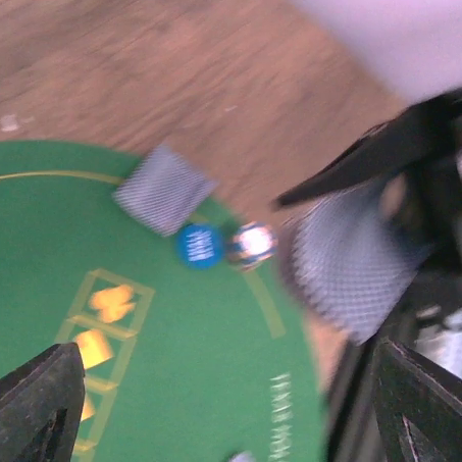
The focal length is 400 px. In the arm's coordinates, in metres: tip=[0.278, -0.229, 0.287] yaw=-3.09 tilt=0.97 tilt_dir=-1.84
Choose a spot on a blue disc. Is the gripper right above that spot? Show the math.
Blue disc: pixel (199, 246)
Spot straight below the gripper: (87, 405)
Offset right in the picture: about 0.090 m
Offset up in the picture: about 0.151 m
Picture right, in the arm's axes = (cos(yaw), sin(yaw)) = (cos(-3.09), sin(-3.09)) = (-0.999, -0.052)
Picture up, in the arm's axes = (-sin(yaw), cos(yaw)) = (0.052, -0.999)
Move = offset right * picture right + offset up * picture up = 0.090 * (-0.999, -0.052) + 0.151 * (0.052, -0.999) = (-0.082, -0.156) m
Goal = tip + move = (0.278, -0.229) + (-0.082, -0.156) = (0.196, -0.385) m
Length of the move = sqrt((-0.082)^2 + (-0.156)^2) = 0.176 m
Lined up (within 0.02 m)? 0.176 >= 0.02, so no
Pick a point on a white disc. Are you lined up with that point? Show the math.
White disc: pixel (252, 242)
Spot straight below the gripper: (87, 405)
Offset right in the picture: about 0.137 m
Offset up in the picture: about 0.152 m
Picture right, in the arm's axes = (cos(yaw), sin(yaw)) = (cos(-3.09), sin(-3.09)) = (-0.999, -0.052)
Picture up, in the arm's axes = (-sin(yaw), cos(yaw)) = (0.052, -0.999)
Move = offset right * picture right + offset up * picture up = 0.137 * (-0.999, -0.052) + 0.152 * (0.052, -0.999) = (-0.129, -0.159) m
Goal = tip + move = (0.278, -0.229) + (-0.129, -0.159) = (0.149, -0.388) m
Length of the move = sqrt((-0.129)^2 + (-0.159)^2) = 0.205 m
Lined up (within 0.02 m)? 0.205 >= 0.02, so no
